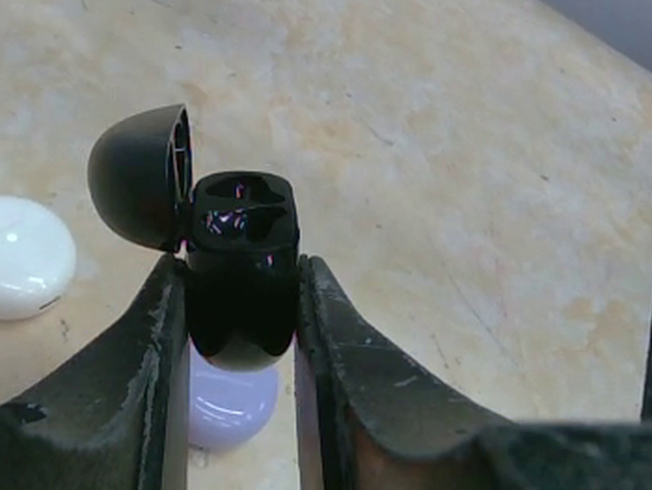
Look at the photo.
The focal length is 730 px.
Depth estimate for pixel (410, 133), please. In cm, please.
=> I'd say 44.8 centimeters.
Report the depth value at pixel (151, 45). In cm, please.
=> The camera is 38.7 centimeters from pixel (151, 45).
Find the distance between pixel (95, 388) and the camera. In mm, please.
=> It's about 84 millimeters away.
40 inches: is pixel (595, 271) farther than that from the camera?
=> No.
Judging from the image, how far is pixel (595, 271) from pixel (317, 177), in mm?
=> 179 millimeters
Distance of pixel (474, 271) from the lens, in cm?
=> About 39.3 centimeters from the camera.
